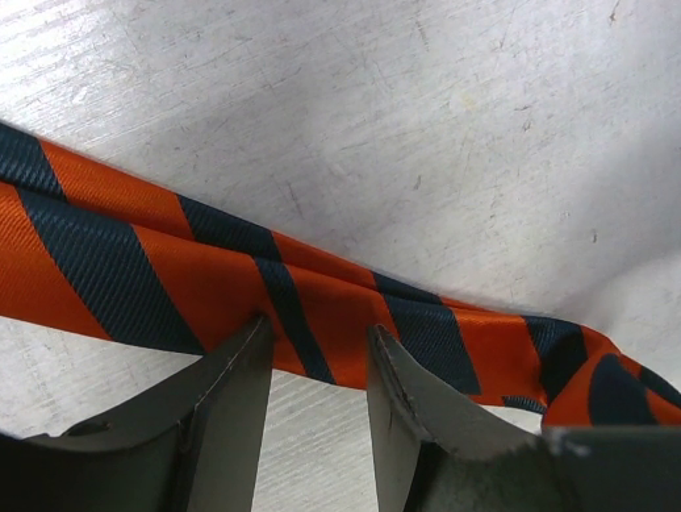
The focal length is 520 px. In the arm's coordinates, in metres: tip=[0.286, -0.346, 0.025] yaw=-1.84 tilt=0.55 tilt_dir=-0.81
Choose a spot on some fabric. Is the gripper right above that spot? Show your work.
Fabric: at (37, 234)
Where the gripper would land: (314, 329)
Error right in the image: about -0.065 m
Error up in the image: about 0.037 m
Image right, in the arm's axes = (cos(yaw), sin(yaw)) = (cos(-1.84), sin(-1.84)) = (-0.266, -0.964)
Image up, in the arm's axes = (-sin(yaw), cos(yaw)) = (0.964, -0.266)
Move = error right * image right + error up * image up = -0.065 * (-0.266, -0.964) + 0.037 * (0.964, -0.266) = (0.053, 0.053) m
New position = tip + move = (0.286, -0.346) + (0.053, 0.053) = (0.339, -0.293) m
Length of the move = sqrt(0.053^2 + 0.053^2) = 0.075 m
Lined up (within 0.02 m)? 0.075 >= 0.02, so no
